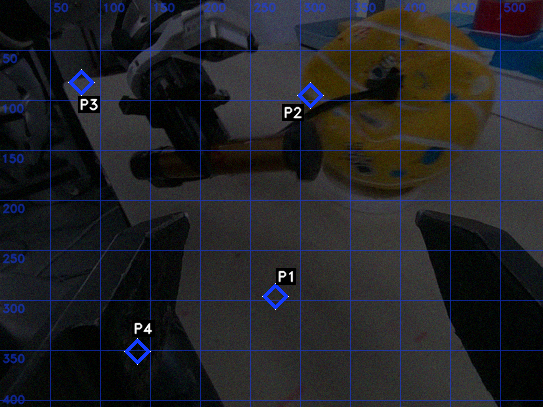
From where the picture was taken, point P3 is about 0.65 m away.
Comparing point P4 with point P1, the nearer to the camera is point P4.
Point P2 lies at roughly 0.31 m from the camera.
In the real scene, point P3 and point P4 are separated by 0.72 m, point to point.
